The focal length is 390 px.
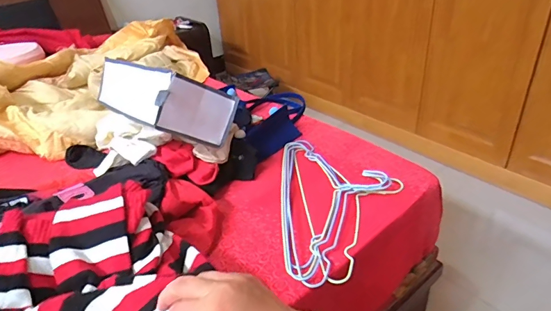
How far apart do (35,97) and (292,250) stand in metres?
1.034

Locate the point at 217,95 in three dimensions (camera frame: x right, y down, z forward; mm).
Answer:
(-125, -128, 838)

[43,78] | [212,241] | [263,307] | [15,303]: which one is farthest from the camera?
[43,78]

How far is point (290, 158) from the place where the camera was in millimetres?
949

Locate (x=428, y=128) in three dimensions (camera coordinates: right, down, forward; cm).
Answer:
(70.8, -12.5, 181.4)

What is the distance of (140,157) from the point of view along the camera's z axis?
2.719 ft

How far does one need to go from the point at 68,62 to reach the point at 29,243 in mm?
1055

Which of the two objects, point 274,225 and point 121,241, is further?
point 274,225

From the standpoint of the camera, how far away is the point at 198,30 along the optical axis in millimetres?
2379

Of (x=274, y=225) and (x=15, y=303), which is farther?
(x=274, y=225)

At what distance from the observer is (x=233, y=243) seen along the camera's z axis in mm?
725

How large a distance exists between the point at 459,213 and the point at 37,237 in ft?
4.449

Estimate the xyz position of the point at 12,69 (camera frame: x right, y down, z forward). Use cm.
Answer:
(-84.8, -27.6, 126.5)

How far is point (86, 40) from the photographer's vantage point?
1914 mm

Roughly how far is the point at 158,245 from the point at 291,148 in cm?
47.3

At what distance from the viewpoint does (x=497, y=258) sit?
57.09 inches

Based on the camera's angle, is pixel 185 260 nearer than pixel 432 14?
Yes

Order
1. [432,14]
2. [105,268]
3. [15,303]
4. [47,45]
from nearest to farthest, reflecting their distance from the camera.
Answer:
[15,303] → [105,268] → [432,14] → [47,45]

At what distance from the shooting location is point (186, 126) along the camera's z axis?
0.808m

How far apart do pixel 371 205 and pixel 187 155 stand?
40.3cm

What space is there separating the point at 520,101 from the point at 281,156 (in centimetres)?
107.9

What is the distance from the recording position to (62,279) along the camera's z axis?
0.562 metres

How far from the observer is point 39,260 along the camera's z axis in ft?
1.862
